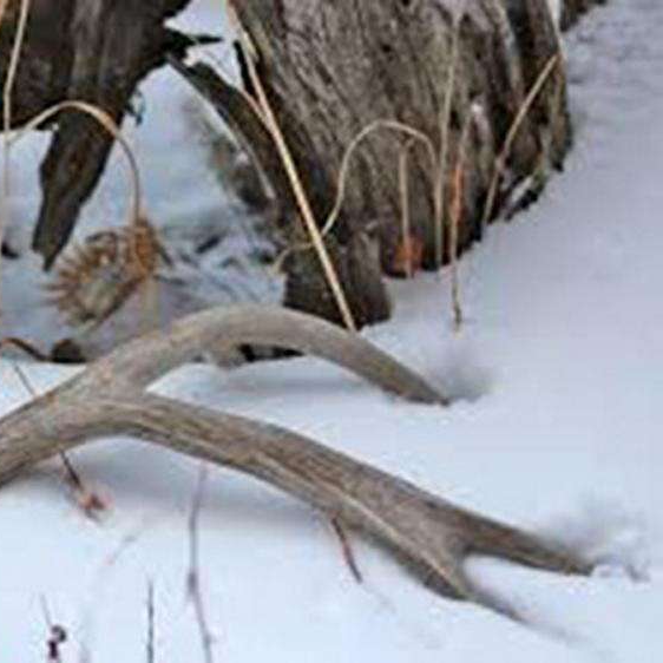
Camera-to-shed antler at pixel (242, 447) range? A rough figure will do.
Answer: 1.3 meters
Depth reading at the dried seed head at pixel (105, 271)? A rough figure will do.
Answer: 1.6 meters
